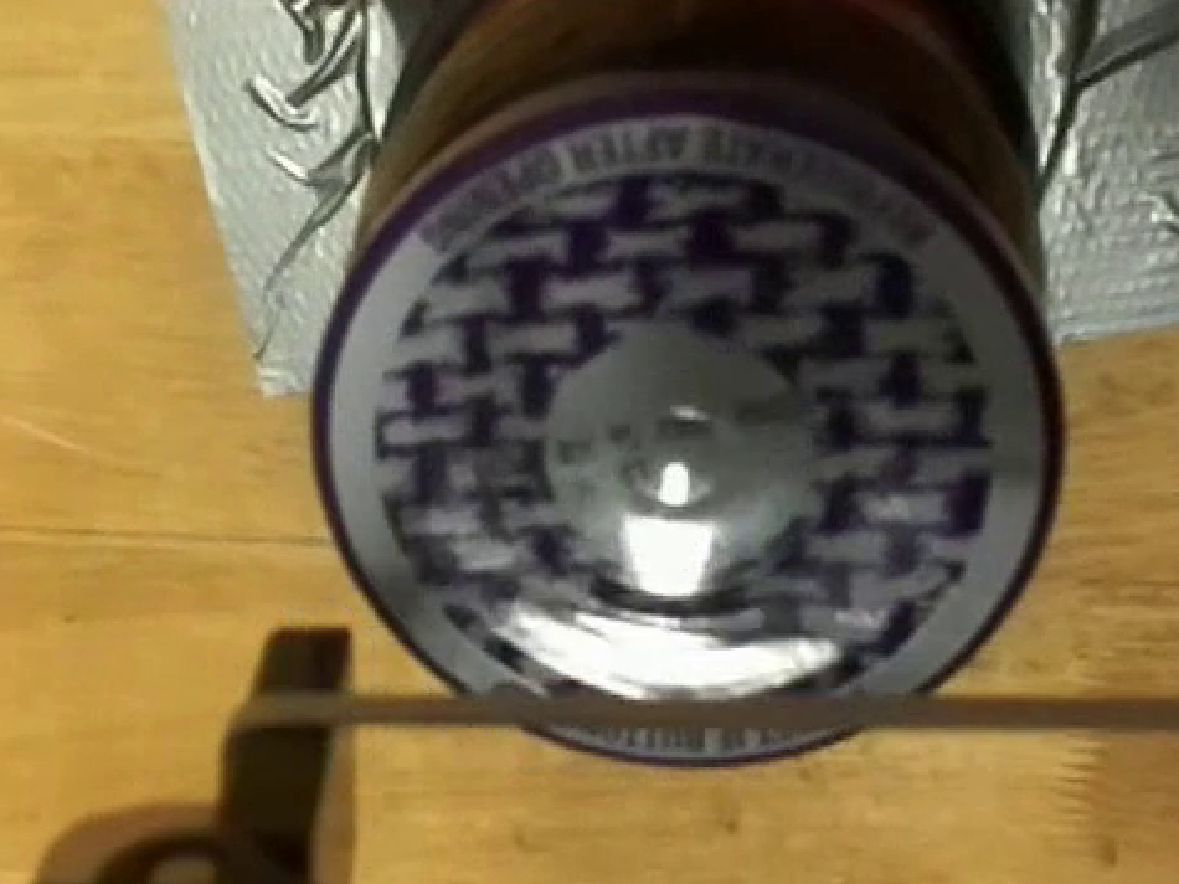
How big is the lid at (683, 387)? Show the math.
Real span ≈ 6.4 cm
Endpoints: (316, 387), (1056, 387)
Span in pixels = 1056 − 316 = 740 px
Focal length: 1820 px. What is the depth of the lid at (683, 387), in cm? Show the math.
Depth = focal length × real span ÷ span in pixels = 1820 × 6.4 ÷ 740 = 15.7 cm
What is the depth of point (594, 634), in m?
0.17
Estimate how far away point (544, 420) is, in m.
0.16
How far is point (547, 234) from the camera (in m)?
0.16
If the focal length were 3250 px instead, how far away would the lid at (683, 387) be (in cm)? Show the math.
Depth = focal length × real span ÷ span in pixels = 3250 × 6.4 ÷ 740 = 28.1 cm
